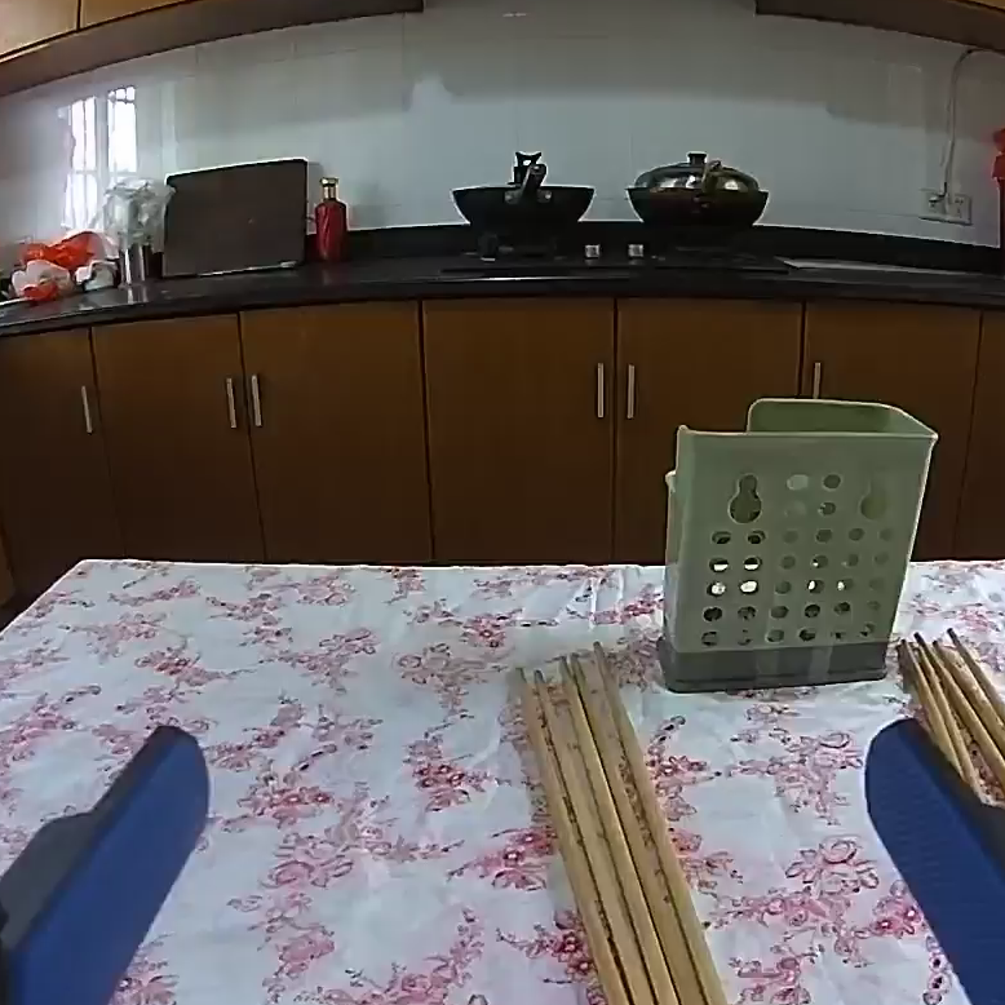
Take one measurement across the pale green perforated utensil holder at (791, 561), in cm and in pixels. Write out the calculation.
True size ≈ 15.3 cm
Edge pixels: (791, 686), (804, 398)
Size in the image = sqrt((804 - 791)^2 + (686 - 398)^2) = 288 px
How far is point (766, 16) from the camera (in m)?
1.707
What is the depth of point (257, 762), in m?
0.339
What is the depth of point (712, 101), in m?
1.794
